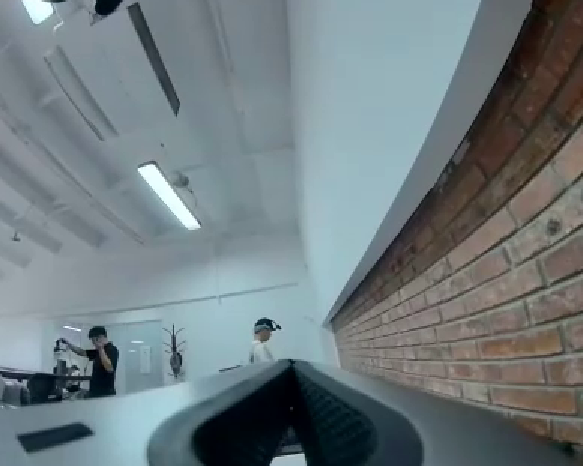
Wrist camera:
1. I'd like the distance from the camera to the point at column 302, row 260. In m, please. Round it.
3.59 m.
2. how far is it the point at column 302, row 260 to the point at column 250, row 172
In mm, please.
1616 mm.
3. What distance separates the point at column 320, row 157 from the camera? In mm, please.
1292 mm.
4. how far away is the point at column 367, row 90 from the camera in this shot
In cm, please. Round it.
55 cm.
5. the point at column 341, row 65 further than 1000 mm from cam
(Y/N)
N.
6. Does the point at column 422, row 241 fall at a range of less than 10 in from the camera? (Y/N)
N.
